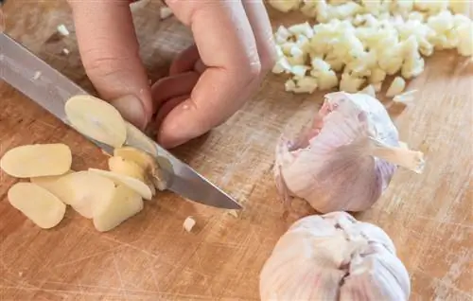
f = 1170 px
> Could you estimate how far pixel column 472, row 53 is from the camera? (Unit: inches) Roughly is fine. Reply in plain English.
Somewhere near 21 in.
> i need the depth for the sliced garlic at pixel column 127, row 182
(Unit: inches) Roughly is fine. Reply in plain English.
I'd estimate 18 in.
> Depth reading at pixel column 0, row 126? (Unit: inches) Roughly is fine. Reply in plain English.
The depth is 19 in.
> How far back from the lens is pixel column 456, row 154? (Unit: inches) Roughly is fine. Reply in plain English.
Roughly 19 in.
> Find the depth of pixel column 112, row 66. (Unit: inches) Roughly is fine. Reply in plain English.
18 in from the camera.
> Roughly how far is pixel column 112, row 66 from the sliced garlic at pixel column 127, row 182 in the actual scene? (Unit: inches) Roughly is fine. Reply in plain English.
approx 2 in
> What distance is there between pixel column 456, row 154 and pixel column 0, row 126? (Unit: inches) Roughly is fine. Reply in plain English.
Approximately 7 in.
